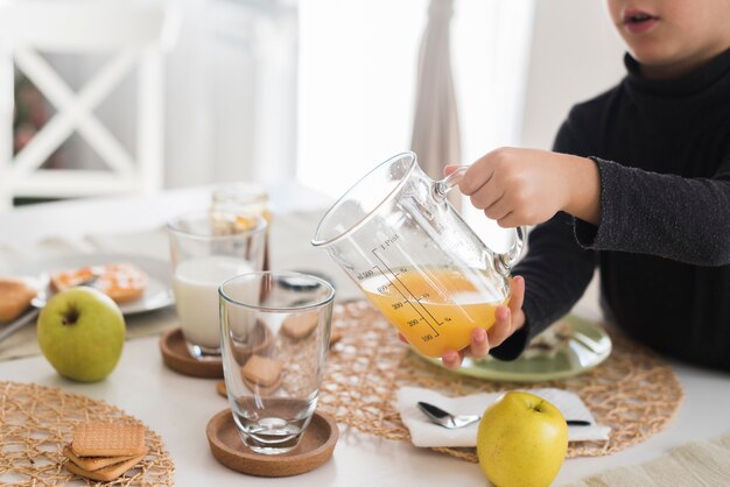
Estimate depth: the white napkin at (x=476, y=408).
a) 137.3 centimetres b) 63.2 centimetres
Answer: a
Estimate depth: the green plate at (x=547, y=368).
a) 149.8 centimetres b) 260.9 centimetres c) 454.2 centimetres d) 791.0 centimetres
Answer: a
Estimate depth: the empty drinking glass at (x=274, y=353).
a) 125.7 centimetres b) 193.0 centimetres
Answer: a
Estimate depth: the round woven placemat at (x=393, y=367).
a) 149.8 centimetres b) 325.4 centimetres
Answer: a
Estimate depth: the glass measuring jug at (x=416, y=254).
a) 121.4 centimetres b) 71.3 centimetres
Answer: a
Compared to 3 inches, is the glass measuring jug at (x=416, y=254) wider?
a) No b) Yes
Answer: b
